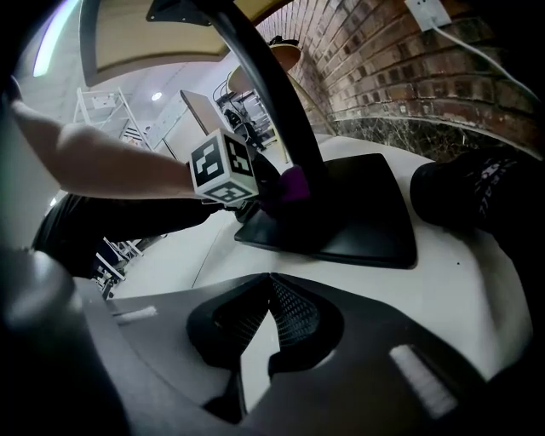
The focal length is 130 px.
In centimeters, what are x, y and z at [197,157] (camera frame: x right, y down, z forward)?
(-9.6, -7.4, 14.6)

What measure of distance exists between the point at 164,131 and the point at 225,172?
3024mm

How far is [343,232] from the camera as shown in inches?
7.94

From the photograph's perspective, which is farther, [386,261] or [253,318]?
[386,261]

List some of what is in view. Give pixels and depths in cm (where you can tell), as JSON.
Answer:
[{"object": "leg", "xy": [272, 94], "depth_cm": 20.4}, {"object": "pale wooden tabletop", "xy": [153, 35]}, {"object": "plate", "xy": [341, 226], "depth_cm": 21.3}, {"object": "cloth", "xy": [295, 182], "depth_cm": 26.8}]

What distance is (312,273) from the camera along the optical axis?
7.66 inches

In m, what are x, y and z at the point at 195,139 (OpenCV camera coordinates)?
(-1.368, -1.337, 1.912)

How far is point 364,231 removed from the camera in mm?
183

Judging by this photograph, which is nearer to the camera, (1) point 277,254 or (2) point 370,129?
(1) point 277,254

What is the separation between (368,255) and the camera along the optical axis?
0.510 feet

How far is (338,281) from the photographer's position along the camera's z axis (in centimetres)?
16.5

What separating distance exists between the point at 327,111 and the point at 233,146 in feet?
3.663

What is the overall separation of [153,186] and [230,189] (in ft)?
0.366

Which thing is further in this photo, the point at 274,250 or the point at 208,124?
the point at 208,124

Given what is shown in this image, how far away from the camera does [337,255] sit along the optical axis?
0.183m

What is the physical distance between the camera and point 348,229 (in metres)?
0.200

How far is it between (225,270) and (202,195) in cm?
21.0

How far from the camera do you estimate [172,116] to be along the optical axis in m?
1.627
